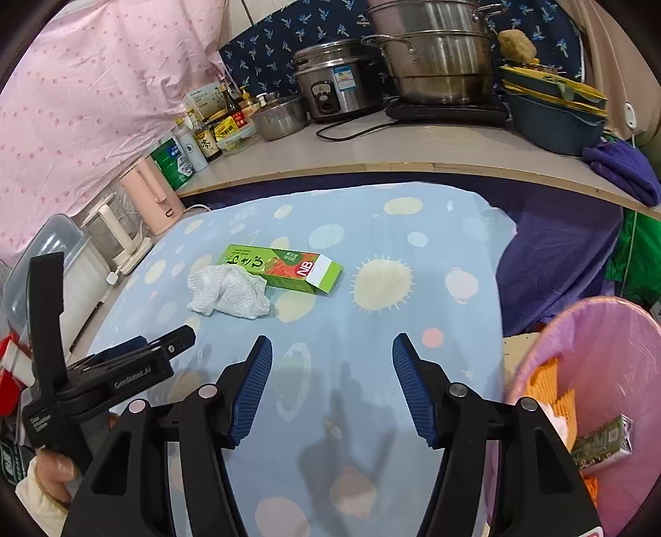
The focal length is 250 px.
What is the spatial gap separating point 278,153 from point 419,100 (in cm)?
36.8

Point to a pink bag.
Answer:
(619, 355)

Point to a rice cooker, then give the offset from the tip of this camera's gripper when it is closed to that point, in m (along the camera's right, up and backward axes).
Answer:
(335, 83), offset (0.007, 0.567, -0.422)

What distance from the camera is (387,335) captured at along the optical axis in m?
0.21

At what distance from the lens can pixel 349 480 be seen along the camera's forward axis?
0.14 metres

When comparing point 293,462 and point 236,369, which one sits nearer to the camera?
point 236,369

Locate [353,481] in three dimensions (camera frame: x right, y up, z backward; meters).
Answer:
(0.016, -0.146, -0.141)

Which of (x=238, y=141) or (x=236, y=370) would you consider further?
(x=238, y=141)

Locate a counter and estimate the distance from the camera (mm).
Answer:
[413,153], 374 mm

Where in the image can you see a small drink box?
(603, 442)

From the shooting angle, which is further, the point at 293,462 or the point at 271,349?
the point at 293,462

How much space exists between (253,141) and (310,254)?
72.5cm

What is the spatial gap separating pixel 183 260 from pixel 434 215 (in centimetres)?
42.2

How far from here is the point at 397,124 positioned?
50.0cm

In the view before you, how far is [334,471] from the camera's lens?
149 mm

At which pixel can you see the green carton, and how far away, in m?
(285, 269), 0.270 m

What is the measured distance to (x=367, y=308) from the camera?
239mm

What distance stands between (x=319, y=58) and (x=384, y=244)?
2.041 ft

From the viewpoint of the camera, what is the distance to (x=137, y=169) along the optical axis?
523mm

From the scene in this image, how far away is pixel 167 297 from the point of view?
35.7 centimetres

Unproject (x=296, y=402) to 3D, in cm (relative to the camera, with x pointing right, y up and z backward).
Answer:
(-3.0, -10.4, -19.5)

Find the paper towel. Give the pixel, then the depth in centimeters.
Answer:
[227, 291], 27.2 centimeters

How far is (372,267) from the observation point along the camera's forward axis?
0.27 meters
